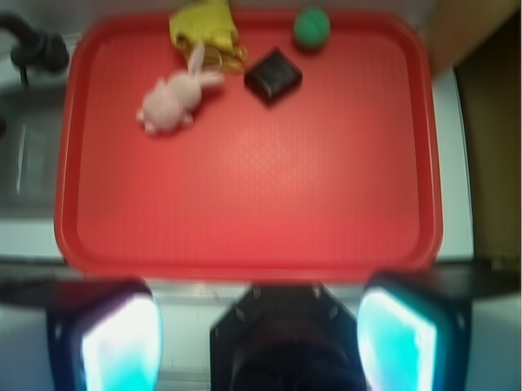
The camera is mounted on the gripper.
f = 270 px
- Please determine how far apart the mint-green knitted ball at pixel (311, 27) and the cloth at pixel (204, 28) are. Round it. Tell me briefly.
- They're about 12 cm apart.
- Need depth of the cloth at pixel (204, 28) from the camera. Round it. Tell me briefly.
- Around 28 cm.
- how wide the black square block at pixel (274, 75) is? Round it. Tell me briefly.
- Approximately 5 cm.
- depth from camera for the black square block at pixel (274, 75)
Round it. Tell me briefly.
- About 28 cm from the camera.
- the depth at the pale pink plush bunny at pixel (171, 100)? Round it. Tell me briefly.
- About 27 cm from the camera.
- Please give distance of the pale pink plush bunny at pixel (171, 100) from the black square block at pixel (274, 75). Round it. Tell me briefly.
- roughly 11 cm
